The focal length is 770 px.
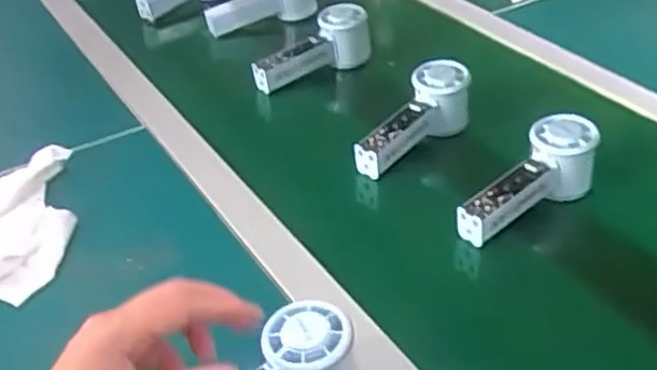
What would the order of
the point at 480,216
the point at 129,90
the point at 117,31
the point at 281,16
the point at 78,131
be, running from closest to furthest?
1. the point at 480,216
2. the point at 78,131
3. the point at 129,90
4. the point at 281,16
5. the point at 117,31

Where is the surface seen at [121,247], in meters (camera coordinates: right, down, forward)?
(-0.178, 0.054, 0.656)

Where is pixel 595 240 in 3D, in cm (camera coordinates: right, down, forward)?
(23.2, 4.8, 66.5)

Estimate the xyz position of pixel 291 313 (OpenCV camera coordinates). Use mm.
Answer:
(-24, 83, 495)

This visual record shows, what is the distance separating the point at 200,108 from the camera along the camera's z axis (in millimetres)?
1094

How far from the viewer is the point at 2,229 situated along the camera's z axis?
65.9 centimetres

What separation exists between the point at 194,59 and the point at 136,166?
13.86 inches

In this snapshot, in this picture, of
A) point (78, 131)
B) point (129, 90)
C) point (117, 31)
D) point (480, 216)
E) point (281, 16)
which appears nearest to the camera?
point (480, 216)

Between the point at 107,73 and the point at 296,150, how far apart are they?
262 mm

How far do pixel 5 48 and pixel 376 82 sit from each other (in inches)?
21.29

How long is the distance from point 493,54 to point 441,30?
4.93 inches

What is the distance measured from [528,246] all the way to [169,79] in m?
0.603

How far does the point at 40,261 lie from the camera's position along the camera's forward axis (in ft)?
2.123

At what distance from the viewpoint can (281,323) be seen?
49.0 cm

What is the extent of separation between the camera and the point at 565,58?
905 mm

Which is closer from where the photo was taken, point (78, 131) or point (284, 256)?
point (284, 256)

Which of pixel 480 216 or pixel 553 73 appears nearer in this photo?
pixel 480 216

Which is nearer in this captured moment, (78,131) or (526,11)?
(78,131)

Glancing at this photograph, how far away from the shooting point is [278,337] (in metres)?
0.480

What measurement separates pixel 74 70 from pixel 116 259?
16.08 inches

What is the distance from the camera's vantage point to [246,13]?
1.002m

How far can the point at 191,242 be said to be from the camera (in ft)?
2.167

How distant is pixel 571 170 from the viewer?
2.190ft
